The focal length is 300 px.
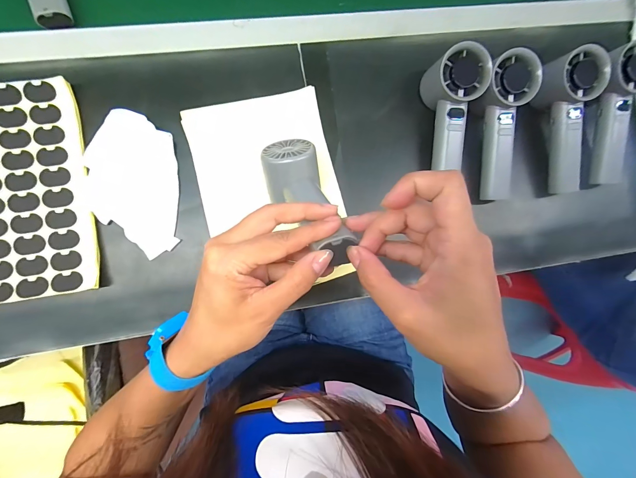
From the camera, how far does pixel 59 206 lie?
0.311 metres

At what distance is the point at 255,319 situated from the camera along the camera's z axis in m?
0.189

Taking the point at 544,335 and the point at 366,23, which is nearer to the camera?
the point at 366,23

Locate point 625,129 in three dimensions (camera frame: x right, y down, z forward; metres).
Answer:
(0.366, -0.130, 0.355)

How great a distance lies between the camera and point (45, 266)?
30.6 centimetres

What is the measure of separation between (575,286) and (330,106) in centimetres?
65.7

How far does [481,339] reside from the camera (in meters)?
0.162

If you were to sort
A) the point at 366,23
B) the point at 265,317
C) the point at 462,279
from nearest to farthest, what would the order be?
1. the point at 462,279
2. the point at 265,317
3. the point at 366,23

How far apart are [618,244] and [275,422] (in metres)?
0.448

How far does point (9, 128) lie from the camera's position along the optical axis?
0.999 feet

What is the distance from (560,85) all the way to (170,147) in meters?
0.442

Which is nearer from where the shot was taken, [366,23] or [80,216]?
[80,216]

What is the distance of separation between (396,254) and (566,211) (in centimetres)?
31.7

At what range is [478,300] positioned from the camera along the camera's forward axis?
159 millimetres

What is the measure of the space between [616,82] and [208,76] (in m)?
0.466

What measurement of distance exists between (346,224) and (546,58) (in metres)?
0.386

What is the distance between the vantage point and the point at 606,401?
1.011 meters

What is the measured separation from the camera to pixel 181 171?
33.0 centimetres

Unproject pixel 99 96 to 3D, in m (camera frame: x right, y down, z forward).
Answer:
(-0.233, -0.152, 0.318)

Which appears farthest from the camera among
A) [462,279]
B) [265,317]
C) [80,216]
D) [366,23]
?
[366,23]

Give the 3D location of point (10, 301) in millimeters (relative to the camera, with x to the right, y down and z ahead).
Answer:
(-306, 62, 296)

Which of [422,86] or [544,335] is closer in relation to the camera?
[422,86]

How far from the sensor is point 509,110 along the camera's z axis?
1.112 ft
